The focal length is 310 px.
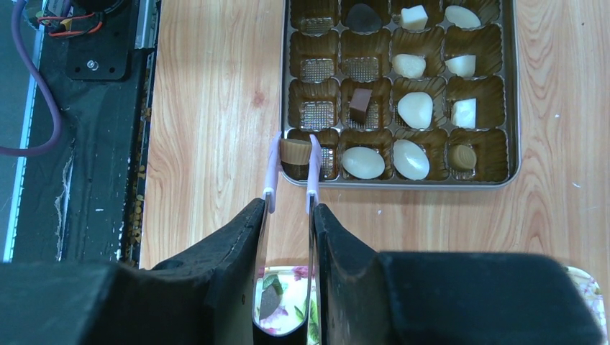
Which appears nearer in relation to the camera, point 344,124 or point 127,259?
point 344,124

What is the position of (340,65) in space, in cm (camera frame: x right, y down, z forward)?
(3.6, -9.8, 28.7)

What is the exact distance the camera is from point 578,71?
282 mm

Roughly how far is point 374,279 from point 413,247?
0.267 metres

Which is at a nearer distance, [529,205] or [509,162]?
[509,162]

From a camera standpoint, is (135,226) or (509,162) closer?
(509,162)

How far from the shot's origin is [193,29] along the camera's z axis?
1.077 feet

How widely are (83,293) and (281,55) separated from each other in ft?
0.809

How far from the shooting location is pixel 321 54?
0.966 feet

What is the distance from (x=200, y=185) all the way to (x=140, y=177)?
70mm

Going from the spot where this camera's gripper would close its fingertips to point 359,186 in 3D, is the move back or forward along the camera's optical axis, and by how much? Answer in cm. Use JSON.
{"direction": "forward", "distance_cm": 9.5}

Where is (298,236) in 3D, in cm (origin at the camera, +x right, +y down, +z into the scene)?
(-0.3, 6.2, 29.5)

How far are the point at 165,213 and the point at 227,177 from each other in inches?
2.89

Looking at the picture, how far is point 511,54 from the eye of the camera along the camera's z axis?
237mm

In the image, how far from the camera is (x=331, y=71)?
0.959 ft

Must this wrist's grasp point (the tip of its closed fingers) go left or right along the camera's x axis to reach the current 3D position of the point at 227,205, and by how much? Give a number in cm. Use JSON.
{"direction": "left", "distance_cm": 6.8}

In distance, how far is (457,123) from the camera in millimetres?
264

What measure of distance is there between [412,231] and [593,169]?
6.62 inches

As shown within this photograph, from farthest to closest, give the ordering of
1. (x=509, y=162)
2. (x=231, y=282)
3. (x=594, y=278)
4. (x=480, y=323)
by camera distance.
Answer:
(x=594, y=278)
(x=509, y=162)
(x=231, y=282)
(x=480, y=323)

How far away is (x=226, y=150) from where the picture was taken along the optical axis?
311mm

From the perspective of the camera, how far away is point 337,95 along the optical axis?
277 millimetres

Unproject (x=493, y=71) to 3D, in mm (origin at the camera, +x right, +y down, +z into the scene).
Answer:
(154, -80, 246)

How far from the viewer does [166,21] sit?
1.093ft

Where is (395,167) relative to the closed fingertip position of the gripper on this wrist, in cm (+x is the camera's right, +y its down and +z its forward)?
(8.7, -2.1, 11.8)

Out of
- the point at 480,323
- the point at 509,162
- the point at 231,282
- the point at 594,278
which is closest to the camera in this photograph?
the point at 480,323

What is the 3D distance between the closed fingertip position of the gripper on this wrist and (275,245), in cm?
15.8
